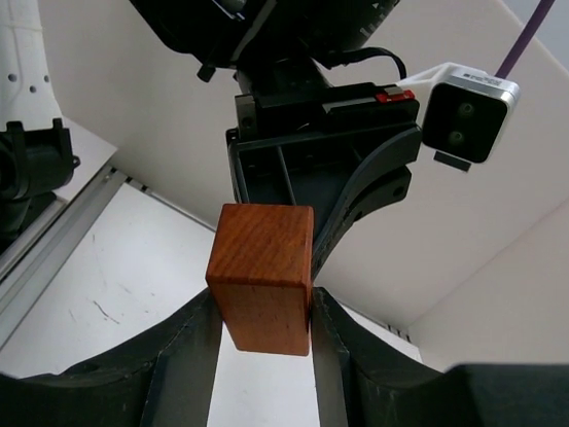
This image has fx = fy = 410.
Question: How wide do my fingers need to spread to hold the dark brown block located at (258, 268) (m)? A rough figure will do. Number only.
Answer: 0.03

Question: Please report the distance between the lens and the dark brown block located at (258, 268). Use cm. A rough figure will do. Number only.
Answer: 12

